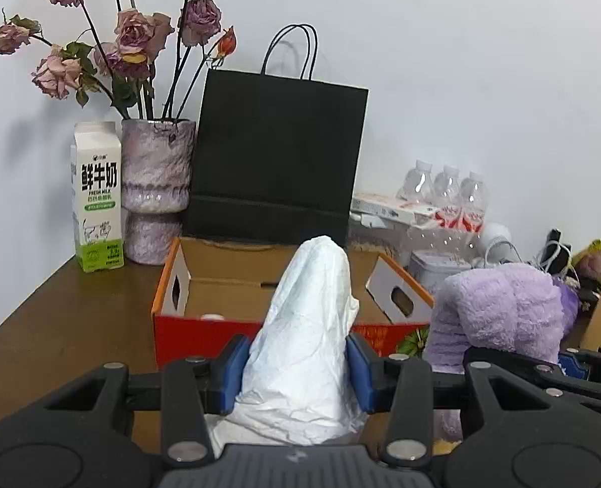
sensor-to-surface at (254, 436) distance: 11 centimeters
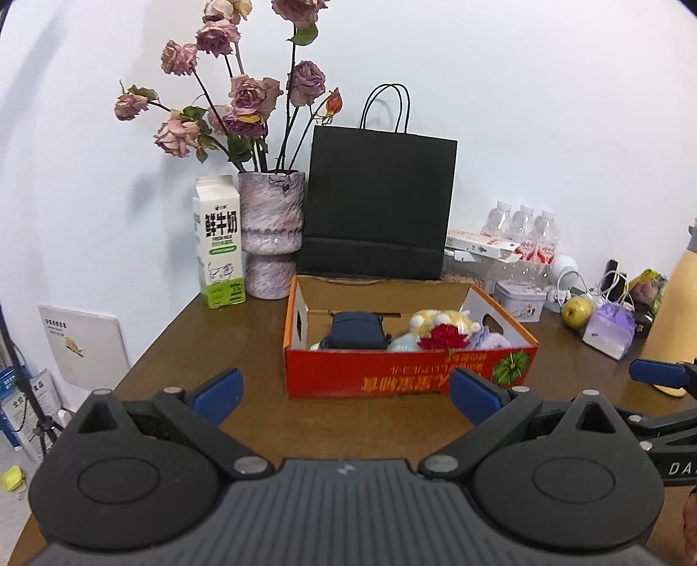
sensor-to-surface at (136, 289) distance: 74 centimeters
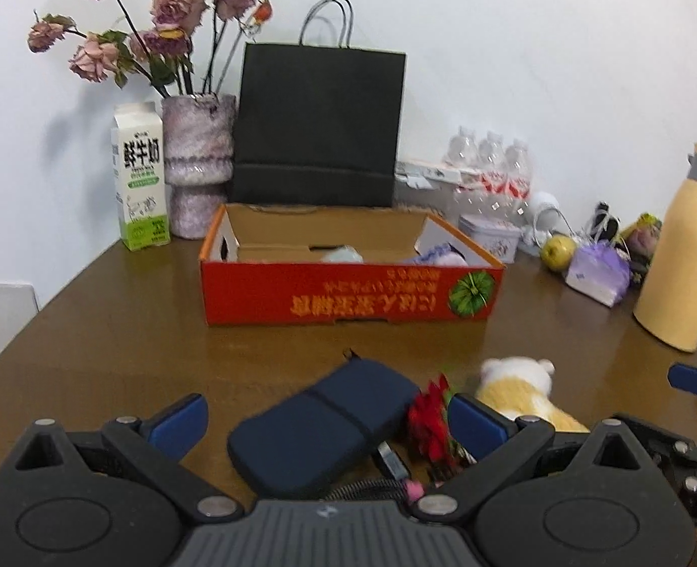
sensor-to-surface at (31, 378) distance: 25 centimeters
